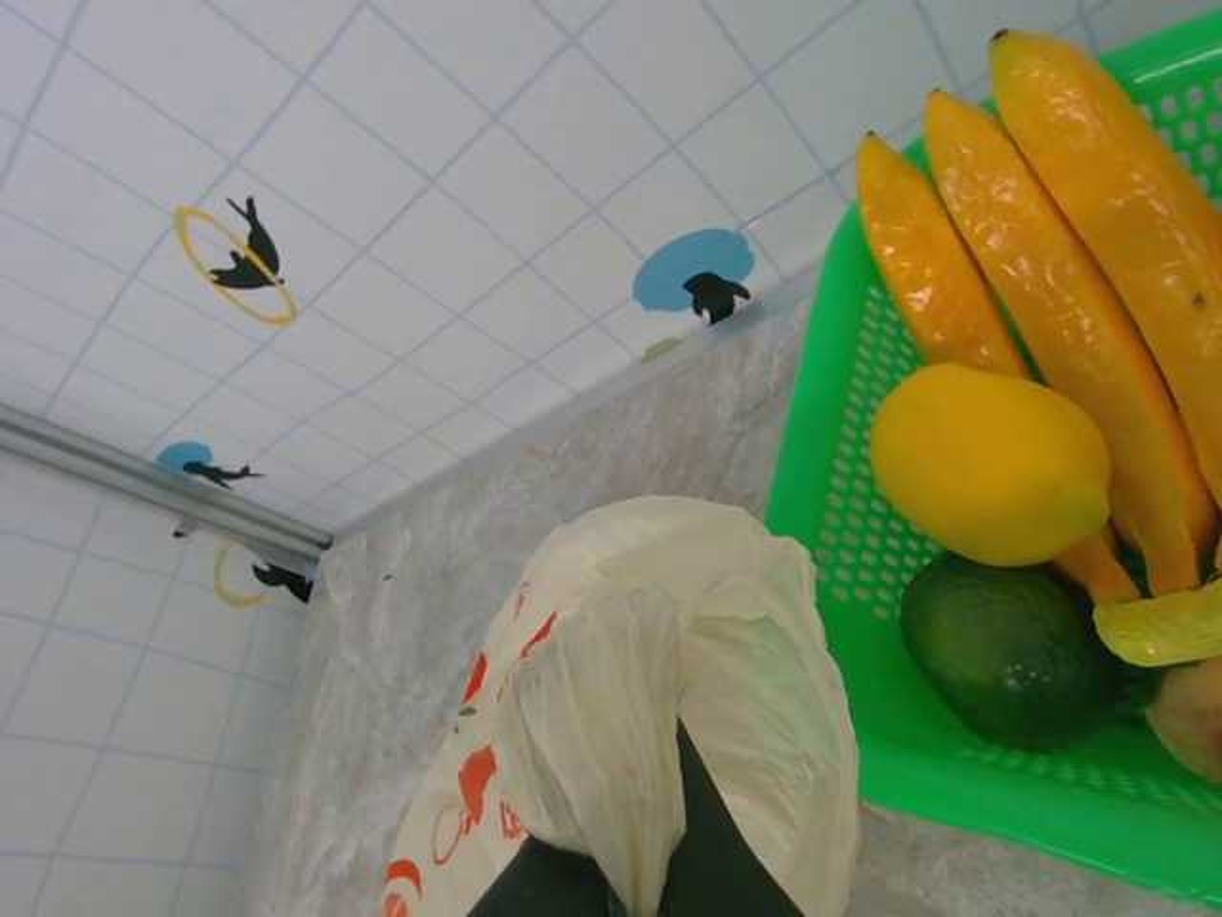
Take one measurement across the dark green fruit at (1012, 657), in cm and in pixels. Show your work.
True size ≈ 5.9 cm
Edge pixels: (953, 710), (1086, 592)
Apparent size = √((1086 − 953)² + (710 − 592)²) = 178 px
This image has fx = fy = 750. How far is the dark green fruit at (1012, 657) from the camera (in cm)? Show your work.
Distance from the camera = focal length × true size / apparent size = 750 × 5.9 / 178 = 24.9 cm
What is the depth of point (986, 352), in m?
0.290
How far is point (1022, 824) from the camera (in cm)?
18.4
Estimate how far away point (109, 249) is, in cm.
50.8
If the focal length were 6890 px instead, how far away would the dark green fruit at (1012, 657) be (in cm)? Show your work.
Distance from the camera = focal length × true size / apparent size = 6890 × 5.9 / 178 = 228.4 cm
